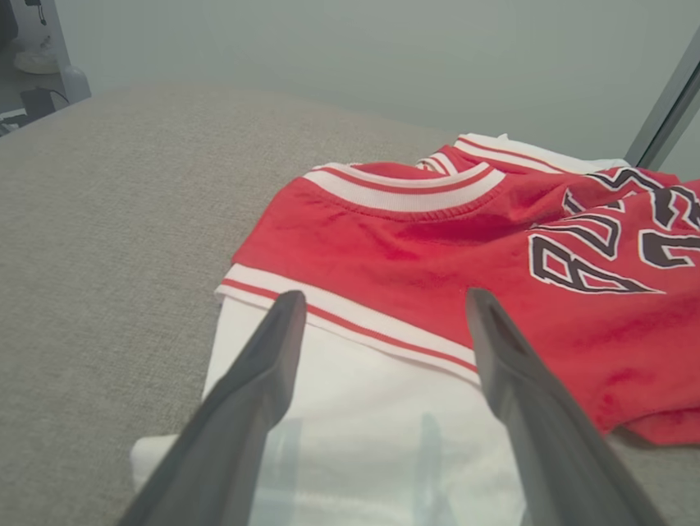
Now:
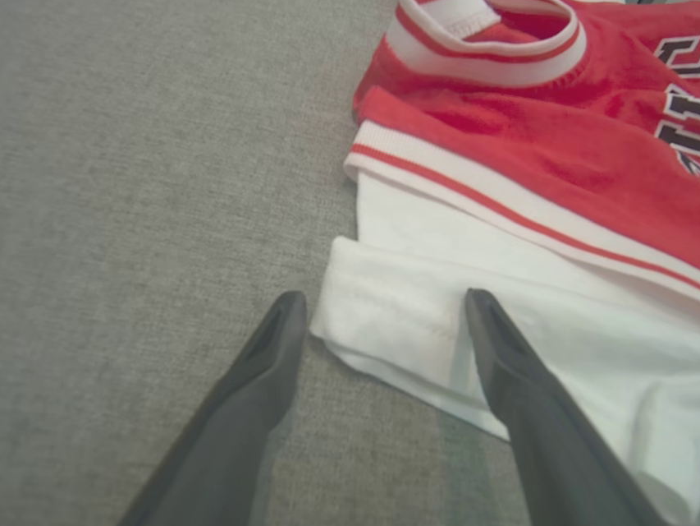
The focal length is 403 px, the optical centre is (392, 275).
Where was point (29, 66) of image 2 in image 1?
[165, 274]
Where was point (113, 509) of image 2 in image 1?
out of view
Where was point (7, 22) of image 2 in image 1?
[147, 234]
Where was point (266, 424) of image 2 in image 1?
on the gripper
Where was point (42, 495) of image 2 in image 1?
out of view
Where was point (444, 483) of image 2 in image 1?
out of view
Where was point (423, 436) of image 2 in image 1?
out of view
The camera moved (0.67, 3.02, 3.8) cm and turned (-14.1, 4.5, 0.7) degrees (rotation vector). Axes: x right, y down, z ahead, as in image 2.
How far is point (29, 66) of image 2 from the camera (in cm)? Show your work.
In image 1: (165, 274)
Lens distortion: too large to triangulate
Depth: about 13.5 cm
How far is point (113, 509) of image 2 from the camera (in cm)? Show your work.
In image 1: out of view, so can't triangulate
Depth: about 8.2 cm
